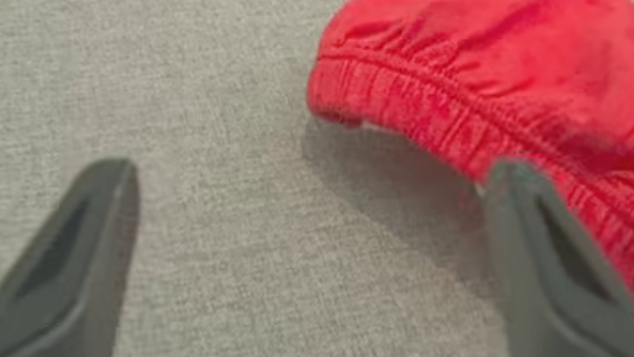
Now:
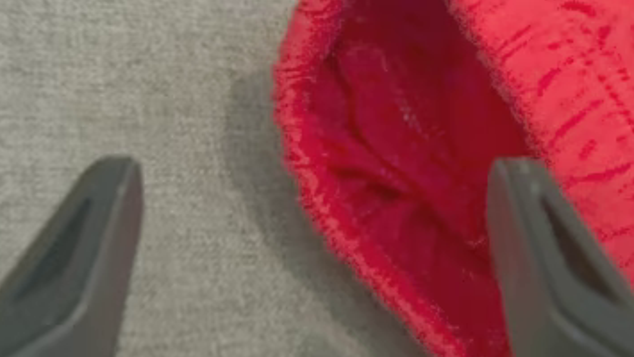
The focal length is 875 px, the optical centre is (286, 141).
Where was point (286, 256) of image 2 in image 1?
[337, 136]
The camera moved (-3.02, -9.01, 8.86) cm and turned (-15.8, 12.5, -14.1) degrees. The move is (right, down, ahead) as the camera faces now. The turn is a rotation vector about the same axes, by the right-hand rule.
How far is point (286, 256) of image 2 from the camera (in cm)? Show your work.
In image 1: (337, 136)
Lens distortion: small
Without the rotation = (337, 136) rotated by (15.8, -12.5, 14.1) degrees = (174, -123)
Shift in y = -123 − 256 = -379 px
Pixels from centre = -123 − 141 = -264 px
Depth = (focal length × move down − pixels from centre × move ahead) ÷ shift = (875 × (-9.01) − (-264) × 8.86) ÷ (-379) = (-7883.75 − (-2339.04)) ÷ (-379) = -5544.71 ÷ (-379) = 14.6 cm
